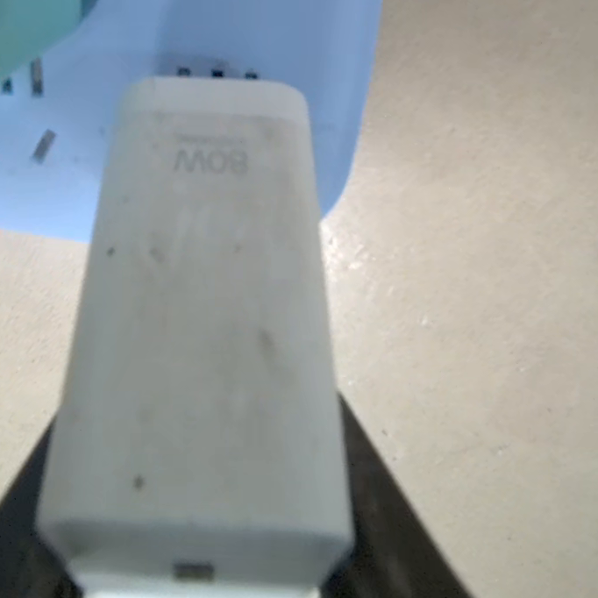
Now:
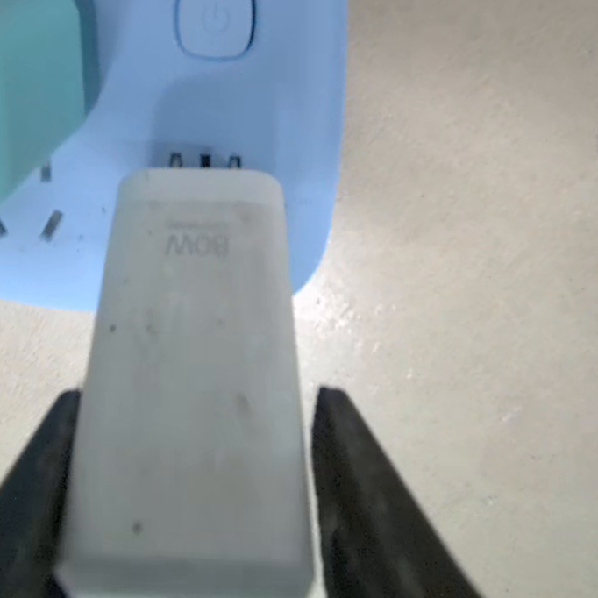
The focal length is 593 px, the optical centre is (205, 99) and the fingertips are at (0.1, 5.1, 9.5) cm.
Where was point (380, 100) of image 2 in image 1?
[413, 21]
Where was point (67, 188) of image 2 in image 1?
[60, 106]
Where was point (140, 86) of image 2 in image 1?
out of view
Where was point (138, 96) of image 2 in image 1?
[144, 0]
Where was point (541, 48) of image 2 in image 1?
out of view
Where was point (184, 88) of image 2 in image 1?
out of view
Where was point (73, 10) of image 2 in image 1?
out of view
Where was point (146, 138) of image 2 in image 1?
[151, 49]
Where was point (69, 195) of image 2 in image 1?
[63, 113]
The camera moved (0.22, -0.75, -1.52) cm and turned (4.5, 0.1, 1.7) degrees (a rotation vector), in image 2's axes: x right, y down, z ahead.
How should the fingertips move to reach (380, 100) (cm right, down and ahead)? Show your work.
Match in image 1: (413, 21)
Lens distortion: small, but non-square pixels can throw off triangulation
Depth by eye ≈ 15.3 cm
Right of the camera = (x - centre x) × depth / focal length = (380 - 205) × 15.3 / 593 = 4.5 cm
Down from the camera = (y - centre y) × depth / focal length = (100 - 99) × 15.3 / 593 = 0.0 cm
Offset = (right, down, depth) - fingertips = (4.5, 0.0, 15.3) - (0.1, 5.1, 9.5) = (4.4, -5.1, 5.8) cm
Between the fingers? no
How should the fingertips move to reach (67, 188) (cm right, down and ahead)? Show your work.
Match in image 1: (60, 106)
Lens distortion: small, but non-square pixels can throw off triangulation
Depth by eye ≈ 12.9 cm
Right of the camera = (x - centre x) × depth / focal length = (67 - 205) × 12.9 / 593 = -3.0 cm
Down from the camera = (y - centre y) × depth / focal length = (188 - 99) × 12.9 / 593 = 1.9 cm
Offset = (right, down, depth) - fingertips = (-3.0, 1.9, 12.9) - (0.1, 5.1, 9.5) = (-3.1, -3.2, 3.4) cm
Between the fingers? no
